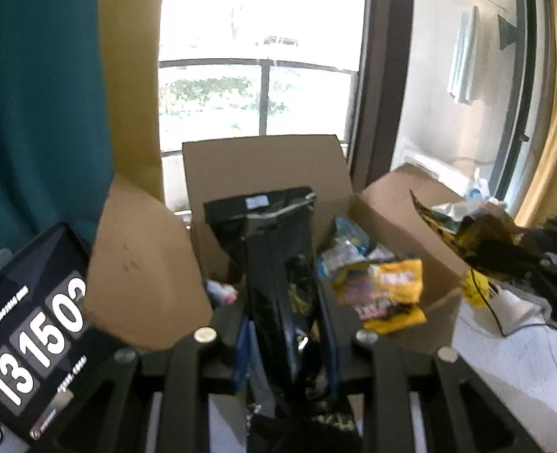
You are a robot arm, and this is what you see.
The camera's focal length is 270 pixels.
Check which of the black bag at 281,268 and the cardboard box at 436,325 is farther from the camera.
The cardboard box.
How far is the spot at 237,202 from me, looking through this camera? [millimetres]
Approximately 122 mm.
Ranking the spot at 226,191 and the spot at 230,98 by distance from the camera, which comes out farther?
The spot at 230,98.
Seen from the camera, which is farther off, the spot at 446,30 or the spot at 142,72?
The spot at 446,30.
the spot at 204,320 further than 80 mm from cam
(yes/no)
Yes.
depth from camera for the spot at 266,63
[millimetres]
Approximately 1572 mm.
